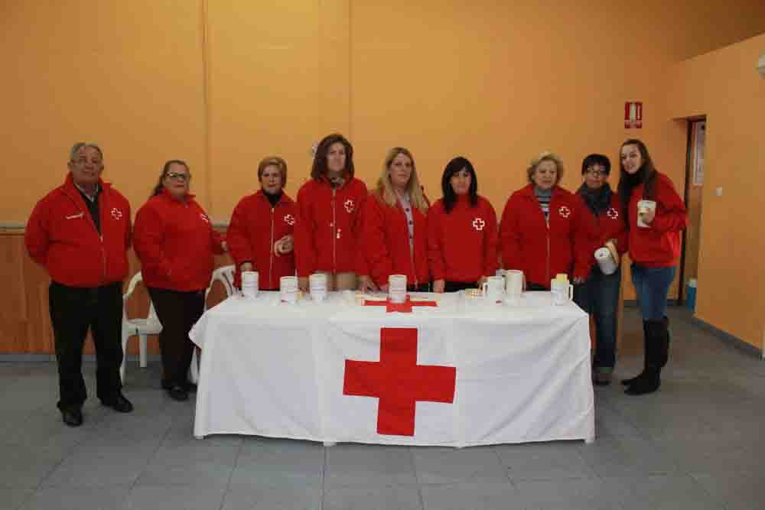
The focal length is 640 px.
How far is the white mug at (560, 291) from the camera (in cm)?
273.8
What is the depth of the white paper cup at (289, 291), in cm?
275.4
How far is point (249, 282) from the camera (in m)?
2.834
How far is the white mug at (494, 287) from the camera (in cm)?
281.4
